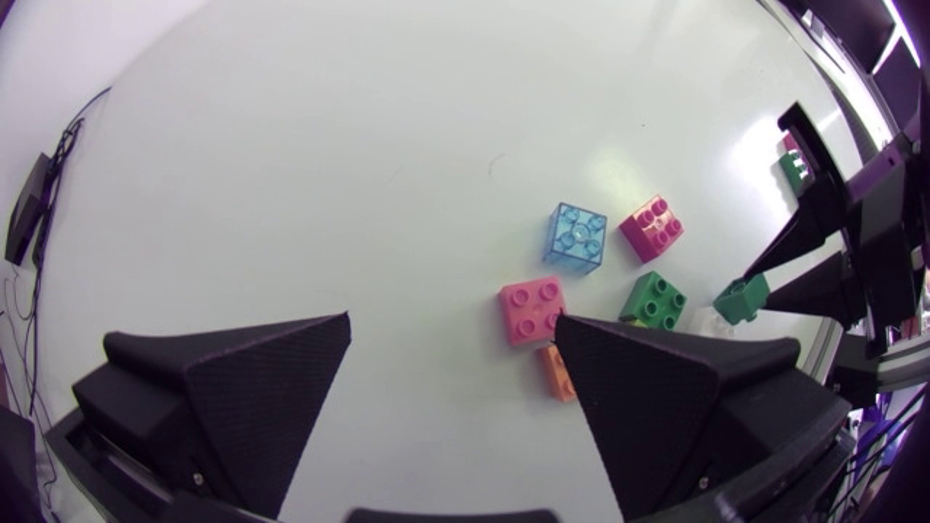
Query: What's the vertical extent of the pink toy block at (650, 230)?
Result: 2.3cm
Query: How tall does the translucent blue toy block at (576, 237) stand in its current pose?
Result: 2.2cm
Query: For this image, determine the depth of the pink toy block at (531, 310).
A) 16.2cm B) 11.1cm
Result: A)
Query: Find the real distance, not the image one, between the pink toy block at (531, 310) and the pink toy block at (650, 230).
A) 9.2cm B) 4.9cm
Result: A)
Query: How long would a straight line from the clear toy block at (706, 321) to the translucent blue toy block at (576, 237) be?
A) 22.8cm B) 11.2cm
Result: B)
